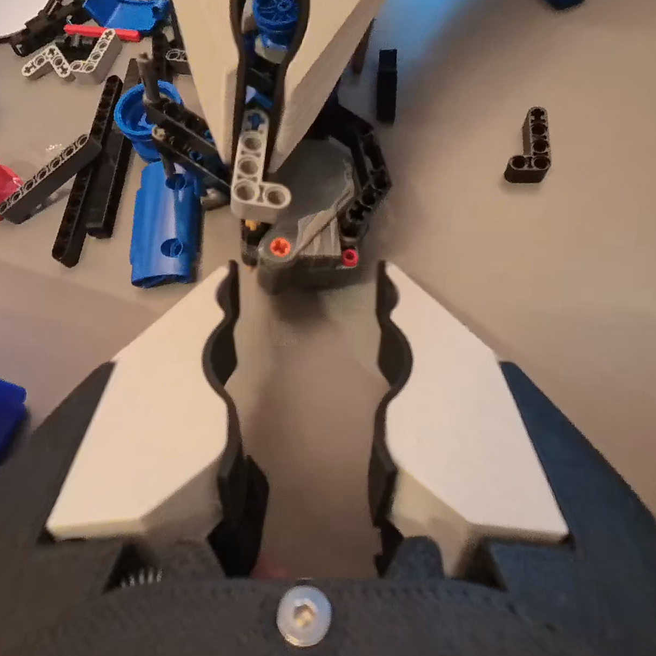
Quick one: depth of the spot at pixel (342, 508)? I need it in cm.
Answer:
approx. 14.3 centimetres
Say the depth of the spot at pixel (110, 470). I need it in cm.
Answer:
approx. 6.9 centimetres
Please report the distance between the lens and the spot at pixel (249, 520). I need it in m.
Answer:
approx. 0.143 metres
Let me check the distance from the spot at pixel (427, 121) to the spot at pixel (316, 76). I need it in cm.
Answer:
approx. 9.3 centimetres
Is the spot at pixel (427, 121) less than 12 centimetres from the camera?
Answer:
no
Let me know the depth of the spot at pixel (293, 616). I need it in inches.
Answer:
approx. 2.1 inches
